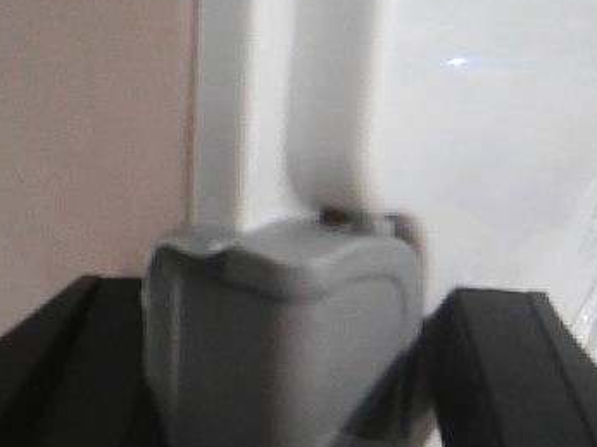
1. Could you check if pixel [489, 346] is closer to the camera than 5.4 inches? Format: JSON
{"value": true}
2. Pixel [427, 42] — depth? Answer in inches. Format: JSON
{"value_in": 4}
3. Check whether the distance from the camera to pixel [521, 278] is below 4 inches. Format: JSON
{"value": false}
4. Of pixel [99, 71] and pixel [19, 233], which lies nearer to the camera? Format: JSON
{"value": "pixel [99, 71]"}
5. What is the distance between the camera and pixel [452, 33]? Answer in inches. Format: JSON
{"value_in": 4}
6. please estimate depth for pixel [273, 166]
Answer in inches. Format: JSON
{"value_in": 4}
